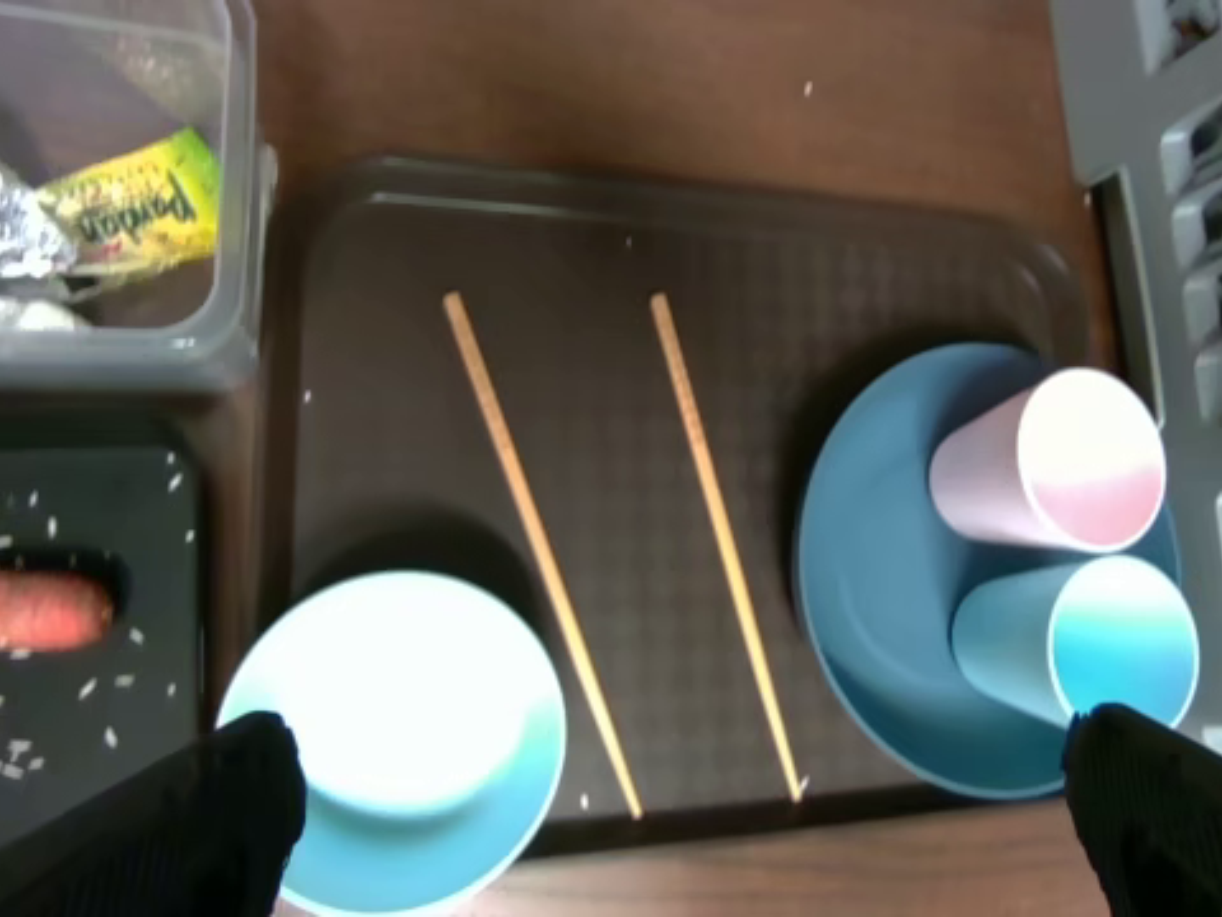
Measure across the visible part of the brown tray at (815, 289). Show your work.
Physical span ~ 30.0 cm
Edges: (631, 842), (693, 188)
Apparent span = sqrt((693 - 631)**2 + (842 - 188)**2) = 657 px
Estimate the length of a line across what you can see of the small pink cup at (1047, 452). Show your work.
Physical span ~ 6.9 cm
Edges: (1047, 378), (1047, 546)
Apparent span = 546 - 378 = 168 px
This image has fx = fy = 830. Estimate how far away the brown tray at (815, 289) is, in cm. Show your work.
Depth = focal length * physical span / apparent span = 830 * 30.0 / 657 = 37.9 cm
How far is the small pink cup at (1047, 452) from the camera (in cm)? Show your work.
Depth = focal length * physical span / apparent span = 830 * 6.9 / 168 = 34.1 cm
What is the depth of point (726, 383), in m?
0.395
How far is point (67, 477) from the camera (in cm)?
31.4
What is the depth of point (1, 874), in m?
0.060
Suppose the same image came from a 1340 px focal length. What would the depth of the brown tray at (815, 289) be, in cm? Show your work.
Depth = focal length * physical span / apparent span = 1340 * 30.0 / 657 = 61.2 cm
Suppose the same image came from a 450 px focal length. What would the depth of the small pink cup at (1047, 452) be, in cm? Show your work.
Depth = focal length * physical span / apparent span = 450 * 6.9 / 168 = 18.5 cm
